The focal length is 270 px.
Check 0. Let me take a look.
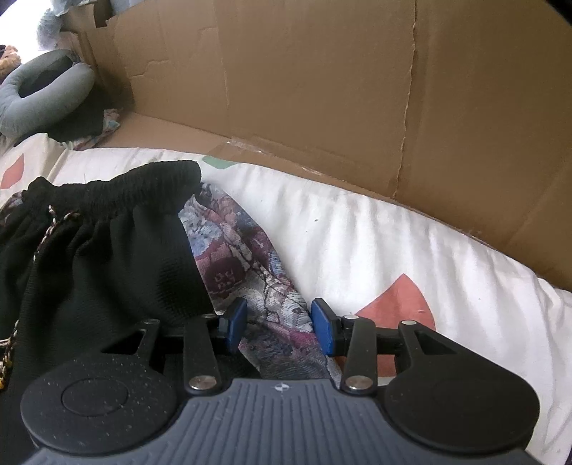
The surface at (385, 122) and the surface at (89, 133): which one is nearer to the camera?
the surface at (385, 122)
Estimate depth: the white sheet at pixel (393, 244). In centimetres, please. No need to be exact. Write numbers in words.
eighteen centimetres
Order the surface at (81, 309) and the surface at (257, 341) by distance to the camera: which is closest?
the surface at (257, 341)
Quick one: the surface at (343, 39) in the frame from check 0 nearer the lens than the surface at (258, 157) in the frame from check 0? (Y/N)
Y
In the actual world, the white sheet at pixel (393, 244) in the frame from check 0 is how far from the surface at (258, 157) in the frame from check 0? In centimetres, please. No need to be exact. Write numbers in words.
seventeen centimetres
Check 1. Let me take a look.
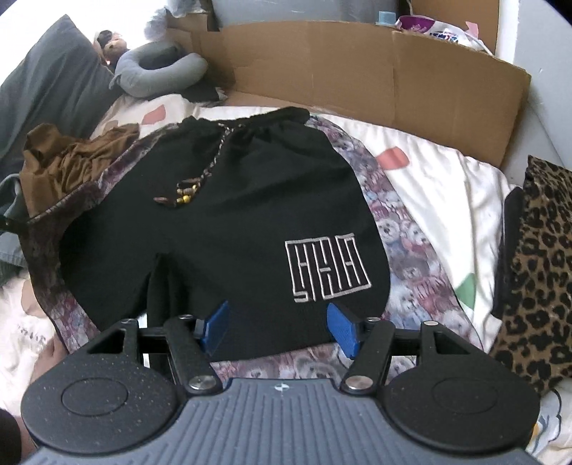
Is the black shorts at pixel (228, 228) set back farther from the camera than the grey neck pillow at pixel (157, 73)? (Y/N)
N
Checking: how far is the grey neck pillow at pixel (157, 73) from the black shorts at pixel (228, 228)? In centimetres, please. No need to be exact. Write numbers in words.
fifty-seven centimetres
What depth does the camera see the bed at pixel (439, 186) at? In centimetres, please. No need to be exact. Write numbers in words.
thirty-four centimetres
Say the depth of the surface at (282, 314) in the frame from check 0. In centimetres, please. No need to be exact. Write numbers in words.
thirteen centimetres
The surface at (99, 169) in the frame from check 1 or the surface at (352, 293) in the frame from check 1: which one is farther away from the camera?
the surface at (99, 169) in the frame from check 1
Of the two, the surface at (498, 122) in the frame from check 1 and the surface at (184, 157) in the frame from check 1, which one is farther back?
the surface at (184, 157) in the frame from check 1
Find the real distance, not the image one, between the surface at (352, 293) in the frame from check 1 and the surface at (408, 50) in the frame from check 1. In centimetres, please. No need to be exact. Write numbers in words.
thirty-nine centimetres
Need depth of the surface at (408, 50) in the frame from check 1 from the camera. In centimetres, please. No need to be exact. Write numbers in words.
thirty-one centimetres
